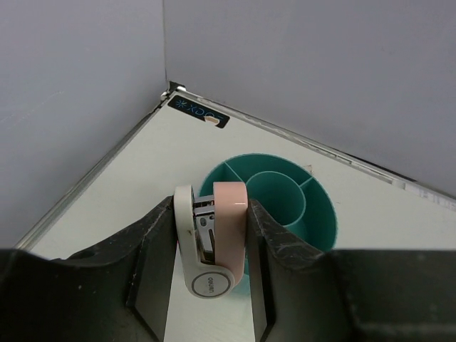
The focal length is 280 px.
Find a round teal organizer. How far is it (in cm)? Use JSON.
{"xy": [286, 189], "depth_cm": 29.2}
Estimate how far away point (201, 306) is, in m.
0.315
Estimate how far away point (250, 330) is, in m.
0.307
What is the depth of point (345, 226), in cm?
40.0
